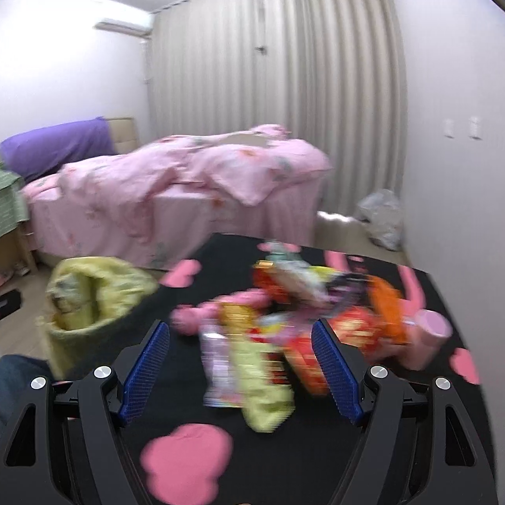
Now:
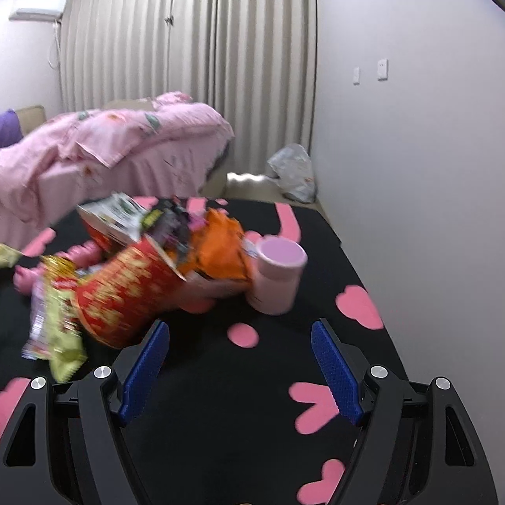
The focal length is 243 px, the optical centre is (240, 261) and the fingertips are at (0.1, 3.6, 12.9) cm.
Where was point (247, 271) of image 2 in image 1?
[406, 336]
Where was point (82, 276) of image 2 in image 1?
[263, 327]
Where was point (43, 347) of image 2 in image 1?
[235, 396]
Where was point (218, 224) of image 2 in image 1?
[382, 291]
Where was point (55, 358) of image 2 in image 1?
[254, 407]
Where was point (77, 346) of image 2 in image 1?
[289, 399]
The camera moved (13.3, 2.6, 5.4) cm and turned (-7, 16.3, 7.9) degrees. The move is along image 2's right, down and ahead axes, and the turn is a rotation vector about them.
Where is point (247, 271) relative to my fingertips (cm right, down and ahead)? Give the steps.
In image 1: (406, 336)
Lens distortion: too large to triangulate
Depth ~ 24.6 cm
Right of the camera = (x - centre x) * depth / focal length = (247 - 240) * 24.6 / 243 = 0.7 cm
Down from the camera = (y - centre y) * depth / focal length = (271 - 261) * 24.6 / 243 = 1.0 cm
From the fingertips = (right, down, depth) - fingertips = (0.7, 1.0, 24.6) - (0.1, 3.6, 12.9) = (0.6, -2.6, 11.7) cm
Would closing now pinch that exact spot? no
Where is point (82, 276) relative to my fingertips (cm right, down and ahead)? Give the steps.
In image 1: (263, 327)
Lens distortion: too large to triangulate
Depth ~ 22.8 cm
Right of the camera ~ -17.5 cm
Down from the camera ~ 1.7 cm
From the fingertips = (right, down, depth) - fingertips = (-17.5, 1.7, 22.8) - (0.1, 3.6, 12.9) = (-17.6, -1.9, 9.9) cm
Would closing now pinch that exact spot? no
